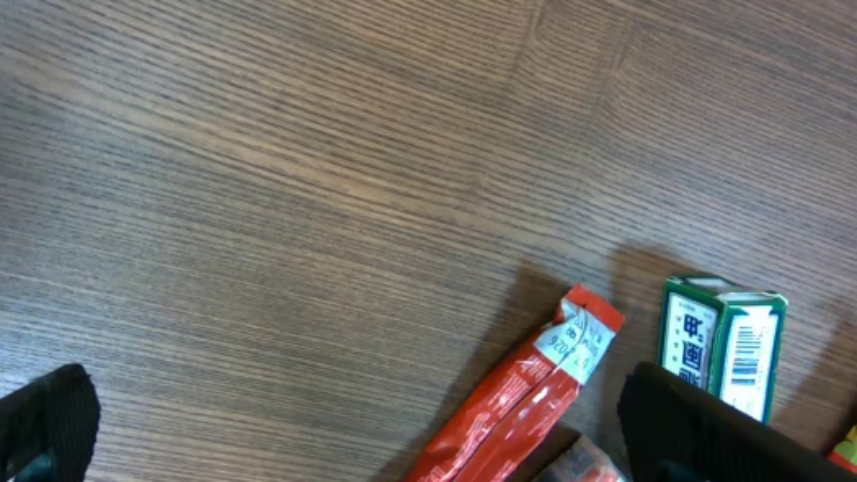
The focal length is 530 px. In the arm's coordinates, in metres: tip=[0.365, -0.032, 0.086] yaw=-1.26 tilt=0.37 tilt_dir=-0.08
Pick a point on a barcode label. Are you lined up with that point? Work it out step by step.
Barcode label: pixel (754, 327)
Spot straight below the gripper: (320, 266)
Gap right in the picture: about 0.152 m
Gap up in the picture: about -0.018 m
Picture right, in the arm's axes = (cos(yaw), sin(yaw)) = (cos(-1.26), sin(-1.26)) = (0.306, -0.952)
Picture up, in the arm's axes = (-sin(yaw), cos(yaw)) = (0.952, 0.306)
Move = gap right * picture right + gap up * picture up = 0.152 * (0.306, -0.952) + (-0.018) * (0.952, 0.306) = (0.029, -0.150) m
New position = tip + move = (0.365, -0.032) + (0.029, -0.150) = (0.394, -0.182) m
Length of the move = sqrt(0.029^2 + (-0.150)^2) = 0.153 m
Lined up (within 0.02 m)? 0.153 >= 0.02, so no
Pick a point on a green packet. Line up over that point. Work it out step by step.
Green packet: pixel (722, 317)
Spot straight below the gripper: (320, 266)
Gap right in the picture: about 0.140 m
Gap up in the picture: about -0.015 m
Picture right, in the arm's axes = (cos(yaw), sin(yaw)) = (cos(-1.26), sin(-1.26)) = (0.306, -0.952)
Picture up, in the arm's axes = (-sin(yaw), cos(yaw)) = (0.952, 0.306)
Move = gap right * picture right + gap up * picture up = 0.140 * (0.306, -0.952) + (-0.015) * (0.952, 0.306) = (0.029, -0.138) m
New position = tip + move = (0.365, -0.032) + (0.029, -0.138) = (0.394, -0.170) m
Length of the move = sqrt(0.029^2 + (-0.138)^2) = 0.141 m
Lined up before moving (within 0.02 m)? 0.141 >= 0.02, so no
